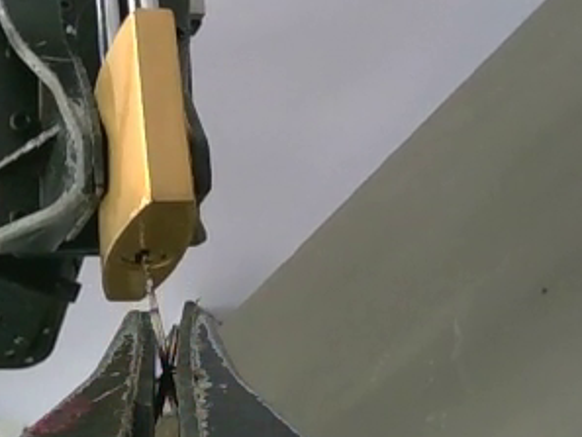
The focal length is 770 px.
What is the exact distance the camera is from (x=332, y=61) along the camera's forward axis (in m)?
0.700

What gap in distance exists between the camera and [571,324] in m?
0.435

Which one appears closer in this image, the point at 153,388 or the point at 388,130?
the point at 153,388

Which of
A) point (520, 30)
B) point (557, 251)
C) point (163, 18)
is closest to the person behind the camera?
point (163, 18)

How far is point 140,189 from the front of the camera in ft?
0.474

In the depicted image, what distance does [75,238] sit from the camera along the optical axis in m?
0.212

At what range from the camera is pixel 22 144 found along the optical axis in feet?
0.750

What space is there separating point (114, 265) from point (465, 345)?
14.11 inches

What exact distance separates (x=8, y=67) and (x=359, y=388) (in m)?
0.369

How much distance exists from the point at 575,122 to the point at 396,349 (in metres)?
0.192

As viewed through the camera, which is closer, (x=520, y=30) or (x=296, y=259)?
(x=520, y=30)

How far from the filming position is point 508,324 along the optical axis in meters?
0.469

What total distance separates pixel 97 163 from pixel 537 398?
32.8cm

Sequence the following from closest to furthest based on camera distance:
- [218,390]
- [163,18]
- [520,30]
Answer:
[218,390]
[163,18]
[520,30]

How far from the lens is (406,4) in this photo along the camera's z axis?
68.7 cm

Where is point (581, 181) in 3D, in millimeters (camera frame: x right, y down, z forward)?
(177, -23, 499)

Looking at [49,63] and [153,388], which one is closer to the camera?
[153,388]

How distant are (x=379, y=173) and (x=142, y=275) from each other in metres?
0.545

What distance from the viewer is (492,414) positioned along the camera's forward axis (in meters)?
0.437

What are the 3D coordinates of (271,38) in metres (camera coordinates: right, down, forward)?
(-0.019, -0.159, 0.681)

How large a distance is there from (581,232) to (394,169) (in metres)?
0.228

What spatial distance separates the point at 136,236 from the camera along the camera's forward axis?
15.3 centimetres

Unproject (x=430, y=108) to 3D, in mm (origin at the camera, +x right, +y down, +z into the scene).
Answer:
(126, -101, 731)
